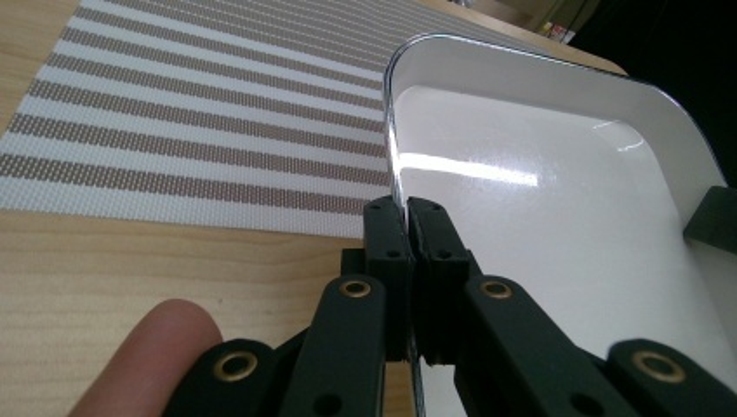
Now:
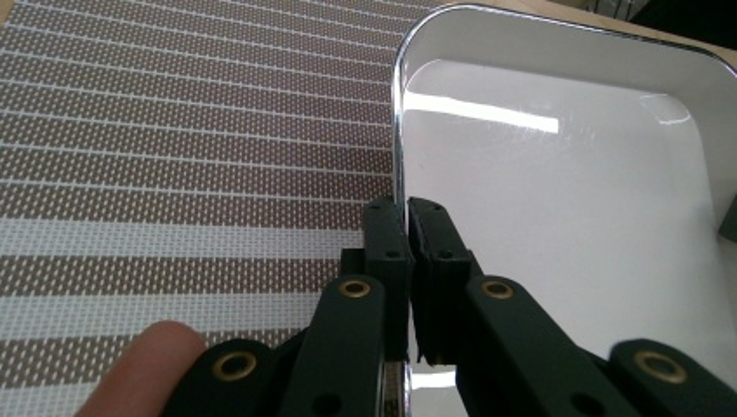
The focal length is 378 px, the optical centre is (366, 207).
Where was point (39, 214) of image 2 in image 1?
[140, 9]
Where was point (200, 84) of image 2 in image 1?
out of view
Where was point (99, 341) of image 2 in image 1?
[171, 55]
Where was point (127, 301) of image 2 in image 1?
[183, 46]
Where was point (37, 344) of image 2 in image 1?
[144, 48]
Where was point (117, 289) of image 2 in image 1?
[178, 41]
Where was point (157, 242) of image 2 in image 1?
[196, 31]
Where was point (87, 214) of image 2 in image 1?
[163, 15]
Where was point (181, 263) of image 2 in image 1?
[208, 41]
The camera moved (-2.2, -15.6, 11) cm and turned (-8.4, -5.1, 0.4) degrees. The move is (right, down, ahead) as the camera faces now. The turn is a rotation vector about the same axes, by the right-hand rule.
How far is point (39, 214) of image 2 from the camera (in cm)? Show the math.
Match in image 1: (140, 9)
Lens distortion: small
Without the rotation = (140, 9) rotated by (8.4, 5.1, -0.4) degrees = (164, -54)
Parallax in y = -54 - 214 = -268 px
Pixels from centre = -54 - 207 = -261 px
Depth = (focal length * move down - pixels from centre * move ahead) / parallax = (378 * (-15.6) - (-261) * 11) / (-268) = (-5896.8 - (-2871)) / (-268) = -3025.8 / (-268) = 11.3 cm
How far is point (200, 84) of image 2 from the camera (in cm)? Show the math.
Match in image 1: out of view, so can't triangulate
Estimated depth: about 14.9 cm
